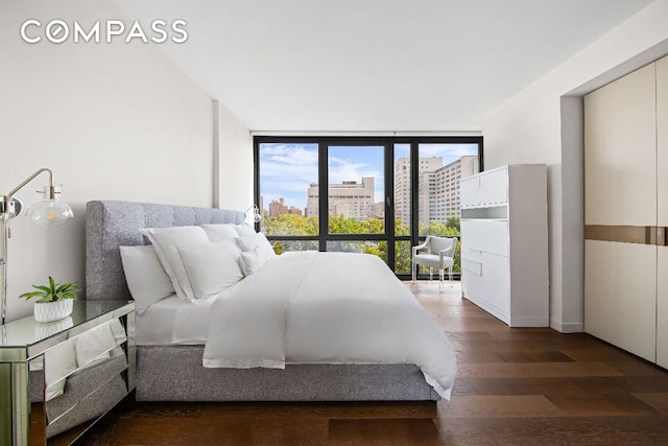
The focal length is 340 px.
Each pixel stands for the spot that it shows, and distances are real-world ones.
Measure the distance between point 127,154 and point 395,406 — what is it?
8.19ft

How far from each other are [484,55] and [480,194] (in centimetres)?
165

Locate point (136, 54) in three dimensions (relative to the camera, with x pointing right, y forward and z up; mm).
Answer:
(-1495, 2568, 1270)

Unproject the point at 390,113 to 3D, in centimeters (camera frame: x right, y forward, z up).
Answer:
(78, 464, 150)

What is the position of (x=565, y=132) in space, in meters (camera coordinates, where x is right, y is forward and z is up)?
(2.25, 3.31, 0.89)

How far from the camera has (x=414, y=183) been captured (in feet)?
19.2

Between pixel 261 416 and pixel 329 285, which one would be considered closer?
pixel 261 416

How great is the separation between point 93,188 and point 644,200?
13.1 ft

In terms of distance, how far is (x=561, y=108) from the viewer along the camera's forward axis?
3307 millimetres

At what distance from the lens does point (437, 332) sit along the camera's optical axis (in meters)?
1.95

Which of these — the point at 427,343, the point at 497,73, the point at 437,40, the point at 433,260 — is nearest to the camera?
the point at 427,343

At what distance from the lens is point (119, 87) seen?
2389 millimetres

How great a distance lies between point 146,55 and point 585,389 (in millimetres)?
3962

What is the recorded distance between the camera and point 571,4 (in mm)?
2322

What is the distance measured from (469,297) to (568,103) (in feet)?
8.20

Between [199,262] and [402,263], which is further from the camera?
[402,263]

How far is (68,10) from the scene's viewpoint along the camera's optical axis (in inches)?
77.5

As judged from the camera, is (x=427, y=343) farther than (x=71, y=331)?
Yes

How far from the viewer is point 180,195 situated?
331cm

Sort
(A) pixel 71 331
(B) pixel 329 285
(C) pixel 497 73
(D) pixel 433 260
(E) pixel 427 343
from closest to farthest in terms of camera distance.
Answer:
(A) pixel 71 331
(E) pixel 427 343
(B) pixel 329 285
(C) pixel 497 73
(D) pixel 433 260

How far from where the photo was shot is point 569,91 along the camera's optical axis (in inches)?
126

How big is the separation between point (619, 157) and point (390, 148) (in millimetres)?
3375

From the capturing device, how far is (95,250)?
1.99 meters
